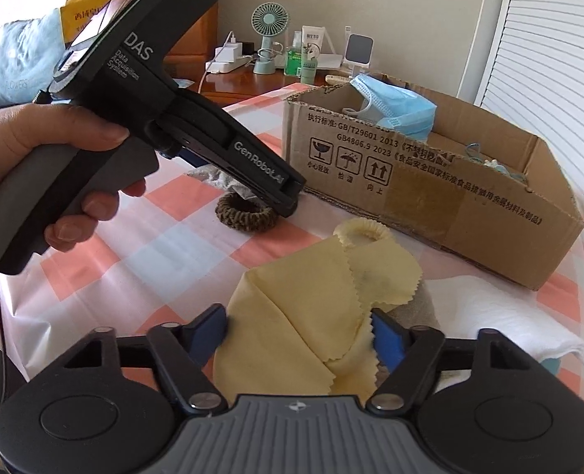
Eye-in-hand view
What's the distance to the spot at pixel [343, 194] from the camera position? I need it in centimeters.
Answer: About 25.5 centimeters from the camera.
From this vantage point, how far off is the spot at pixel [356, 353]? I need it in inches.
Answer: Estimated at 4.9 inches.
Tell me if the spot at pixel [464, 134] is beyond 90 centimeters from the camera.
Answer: No
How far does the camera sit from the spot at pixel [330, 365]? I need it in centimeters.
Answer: That's 12.3 centimeters.
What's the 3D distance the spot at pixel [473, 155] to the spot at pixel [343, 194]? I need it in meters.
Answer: I get 0.235 meters.
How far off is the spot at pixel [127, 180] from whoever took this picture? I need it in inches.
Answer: Roughly 6.1 inches.
